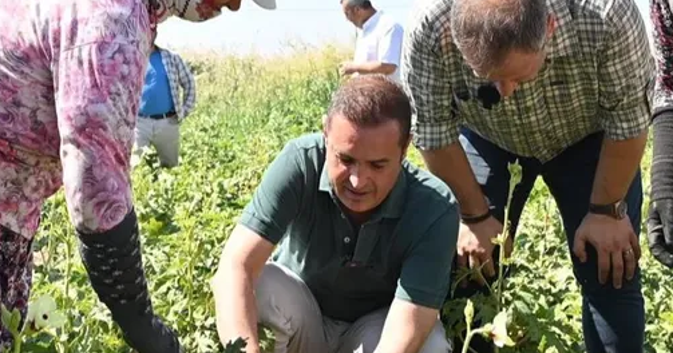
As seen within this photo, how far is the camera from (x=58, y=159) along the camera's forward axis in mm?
2598

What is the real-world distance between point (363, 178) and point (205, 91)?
1852cm

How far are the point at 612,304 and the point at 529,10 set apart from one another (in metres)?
0.99

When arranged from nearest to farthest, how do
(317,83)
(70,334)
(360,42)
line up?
(70,334) → (360,42) → (317,83)

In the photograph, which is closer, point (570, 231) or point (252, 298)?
point (252, 298)

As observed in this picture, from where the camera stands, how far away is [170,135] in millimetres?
8715

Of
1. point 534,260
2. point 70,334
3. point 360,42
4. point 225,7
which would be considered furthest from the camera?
point 360,42

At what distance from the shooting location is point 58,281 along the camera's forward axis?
4003 mm

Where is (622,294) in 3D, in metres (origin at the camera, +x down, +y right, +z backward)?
(0.32, 0.76, -3.87)

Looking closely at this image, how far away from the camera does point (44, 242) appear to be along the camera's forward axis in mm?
3934

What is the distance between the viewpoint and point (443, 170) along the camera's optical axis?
3.86m

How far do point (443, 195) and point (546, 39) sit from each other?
0.47m

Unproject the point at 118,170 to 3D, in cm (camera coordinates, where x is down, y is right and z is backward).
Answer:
(-1, -37, -231)

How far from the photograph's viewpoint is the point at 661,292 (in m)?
4.69

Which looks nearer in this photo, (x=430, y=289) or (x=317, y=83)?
(x=430, y=289)

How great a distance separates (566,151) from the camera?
13.0ft

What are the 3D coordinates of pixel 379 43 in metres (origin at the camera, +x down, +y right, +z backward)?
(-0.91, 0.29, -9.49)

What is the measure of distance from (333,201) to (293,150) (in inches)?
6.9

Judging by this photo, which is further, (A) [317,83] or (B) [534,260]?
(A) [317,83]

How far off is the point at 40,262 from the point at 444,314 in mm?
1630

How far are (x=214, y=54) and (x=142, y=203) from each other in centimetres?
1860

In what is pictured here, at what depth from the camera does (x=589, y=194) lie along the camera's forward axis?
12.9ft

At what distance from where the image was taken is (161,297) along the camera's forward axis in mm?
4055
